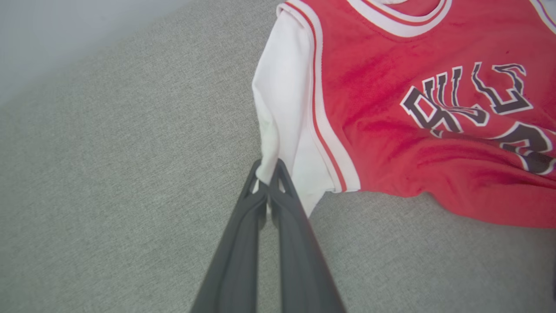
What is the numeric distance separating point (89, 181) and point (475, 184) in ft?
1.11

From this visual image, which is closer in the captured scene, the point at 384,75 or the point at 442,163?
the point at 442,163

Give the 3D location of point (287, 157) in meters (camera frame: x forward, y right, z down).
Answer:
(0.107, 0.005, 0.003)

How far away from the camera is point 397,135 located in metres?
0.18

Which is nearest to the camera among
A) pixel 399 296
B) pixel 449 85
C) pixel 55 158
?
pixel 399 296

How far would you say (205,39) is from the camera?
233 millimetres

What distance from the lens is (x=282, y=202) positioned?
0.249 feet

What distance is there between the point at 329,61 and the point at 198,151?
0.474 ft

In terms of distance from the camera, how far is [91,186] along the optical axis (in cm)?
19.1

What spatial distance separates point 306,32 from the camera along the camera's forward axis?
0.455 feet

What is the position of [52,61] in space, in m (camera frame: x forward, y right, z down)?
(0.348, -0.391, -0.155)

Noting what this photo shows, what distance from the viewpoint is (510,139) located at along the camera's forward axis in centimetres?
15.4

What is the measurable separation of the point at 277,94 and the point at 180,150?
11.8 cm

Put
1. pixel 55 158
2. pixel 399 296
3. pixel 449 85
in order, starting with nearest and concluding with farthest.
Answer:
pixel 399 296 < pixel 449 85 < pixel 55 158

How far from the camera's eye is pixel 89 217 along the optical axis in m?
0.18

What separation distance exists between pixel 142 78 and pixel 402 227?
28.9 centimetres

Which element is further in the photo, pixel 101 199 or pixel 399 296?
pixel 101 199

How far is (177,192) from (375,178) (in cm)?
16.6

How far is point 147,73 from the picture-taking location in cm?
22.6

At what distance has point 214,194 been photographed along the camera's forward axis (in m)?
0.18

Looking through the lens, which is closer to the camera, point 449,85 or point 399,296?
point 399,296

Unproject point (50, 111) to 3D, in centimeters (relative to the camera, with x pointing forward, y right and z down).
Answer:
(22.6, -25.5, -4.4)

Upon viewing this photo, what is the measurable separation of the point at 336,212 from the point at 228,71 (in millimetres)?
169
